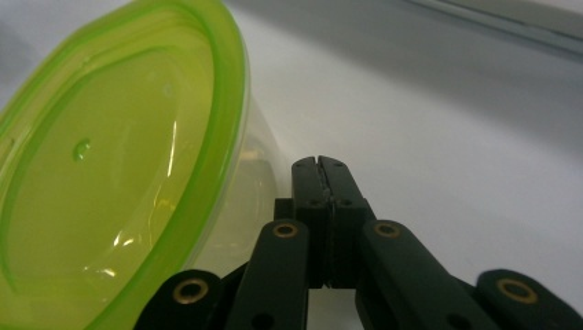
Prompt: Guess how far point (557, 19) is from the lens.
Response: 10.6 cm

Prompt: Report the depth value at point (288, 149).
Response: 12.8 cm

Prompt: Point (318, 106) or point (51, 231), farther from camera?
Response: point (51, 231)

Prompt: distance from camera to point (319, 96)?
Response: 13.7 cm

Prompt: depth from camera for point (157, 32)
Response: 19.1 cm

